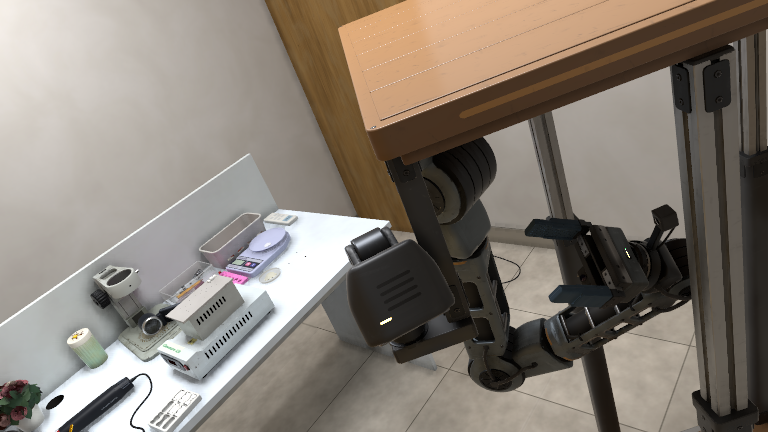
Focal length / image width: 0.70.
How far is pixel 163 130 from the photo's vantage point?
2503 millimetres

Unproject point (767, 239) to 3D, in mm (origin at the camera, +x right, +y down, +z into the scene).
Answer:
(848, 52, 1204)

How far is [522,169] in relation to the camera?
251.3cm

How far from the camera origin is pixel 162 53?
2.473 meters

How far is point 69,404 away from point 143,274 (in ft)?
1.520

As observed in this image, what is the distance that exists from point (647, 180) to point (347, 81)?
59.63 inches

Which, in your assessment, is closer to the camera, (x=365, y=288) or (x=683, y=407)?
(x=365, y=288)

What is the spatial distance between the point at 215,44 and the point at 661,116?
6.612ft

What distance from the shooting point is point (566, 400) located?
1.935 m

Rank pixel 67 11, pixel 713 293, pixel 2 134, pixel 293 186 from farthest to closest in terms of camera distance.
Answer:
pixel 293 186 > pixel 67 11 > pixel 2 134 > pixel 713 293

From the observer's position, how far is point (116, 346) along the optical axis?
181.3cm

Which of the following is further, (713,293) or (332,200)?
(332,200)

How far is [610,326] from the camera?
2.735 ft

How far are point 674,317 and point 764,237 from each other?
979mm

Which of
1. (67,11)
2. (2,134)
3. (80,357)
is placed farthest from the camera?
(67,11)

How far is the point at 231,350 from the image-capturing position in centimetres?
157.2

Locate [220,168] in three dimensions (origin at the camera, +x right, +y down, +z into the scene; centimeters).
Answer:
(-82.1, -23.9, 273.5)

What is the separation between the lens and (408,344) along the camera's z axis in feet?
2.017

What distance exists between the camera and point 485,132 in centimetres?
47.9

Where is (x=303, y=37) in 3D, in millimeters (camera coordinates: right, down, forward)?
(-420, -931, 2842)

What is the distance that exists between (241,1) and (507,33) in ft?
8.310

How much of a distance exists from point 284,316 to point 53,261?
1.196 meters

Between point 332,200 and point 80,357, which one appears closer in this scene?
point 80,357
